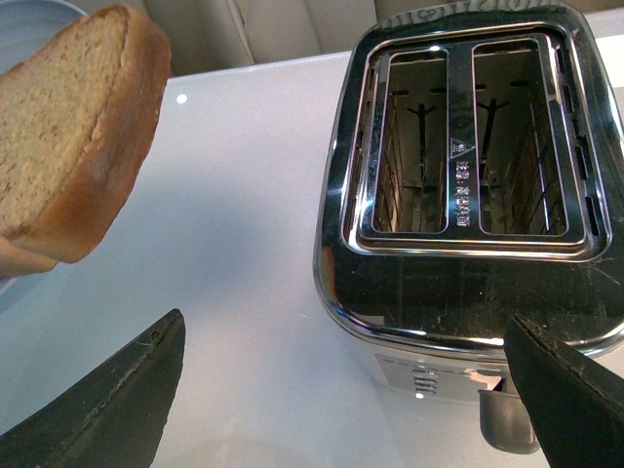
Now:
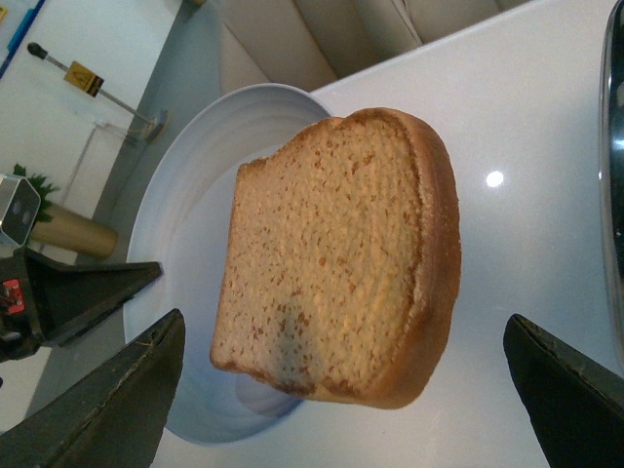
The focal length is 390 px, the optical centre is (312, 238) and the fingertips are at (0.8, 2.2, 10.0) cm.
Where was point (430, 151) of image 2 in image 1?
[144, 35]
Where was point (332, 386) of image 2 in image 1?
[11, 232]
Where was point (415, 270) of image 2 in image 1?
[99, 115]
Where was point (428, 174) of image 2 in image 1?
[134, 47]
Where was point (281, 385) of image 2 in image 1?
out of view
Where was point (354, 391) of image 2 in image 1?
[26, 228]
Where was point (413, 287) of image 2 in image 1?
[94, 128]
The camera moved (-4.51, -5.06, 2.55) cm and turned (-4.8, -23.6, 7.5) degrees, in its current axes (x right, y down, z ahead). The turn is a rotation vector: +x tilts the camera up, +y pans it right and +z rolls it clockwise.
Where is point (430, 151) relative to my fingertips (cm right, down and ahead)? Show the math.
In image 1: (144, 35)
Lens distortion: small
Corrected for the turn = (144, 35) rotated by (4.8, 23.6, -7.5) degrees = (285, 26)
Shift in x = 285 - 430 = -145 px
Pixels from centre = 285 - 312 = -27 px
Depth = (focal length × move right - pixels from centre × move ahead) / shift = (390 × (-4.51) - (-27) × 2.55) / (-145) = (-1758.9 - (-68.85)) / (-145) = -1690.05 / (-145) = 11.7 cm
Right of the camera = (x - centre x) × depth / focal length = (430 - 312) × 11.7 / 390 = 3.5 cm
Down from the camera = (y - centre y) × depth / focal length = (151 - 238) × 11.7 / 390 = -2.6 cm
From the fingertips = (right, down, depth) - fingertips = (3.5, -2.6, 11.7) - (0.8, 2.2, 10.0) = (2.7, -4.8, 1.7) cm
Between the fingers? no
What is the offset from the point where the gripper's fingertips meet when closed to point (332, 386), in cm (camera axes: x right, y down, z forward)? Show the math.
In image 1: (11, 232)
Lens distortion: small
Corrected for the turn = (11, 232) rotated by (4.8, 23.6, -7.5) degrees = (213, 226)
Shift in y = 226 - 386 = -160 px
Pixels from centre = 226 - 238 = -12 px
Depth = (focal length × move down - pixels from centre × move ahead) / shift = (390 × (-5.06) - (-12) × 2.55) / (-160) = (-1973.4 - (-30.6)) / (-160) = -1942.8 / (-160) = 12.1 cm
Right of the camera = (x - centre x) × depth / focal length = (332 - 312) × 12.1 / 390 = 0.6 cm
Down from the camera = (y - centre y) × depth / focal length = (386 - 238) × 12.1 / 390 = 4.6 cm
From the fingertips = (right, down, depth) - fingertips = (0.6, 4.6, 12.1) - (0.8, 2.2, 10.0) = (-0.2, 2.4, 2.1) cm
Between the fingers? no
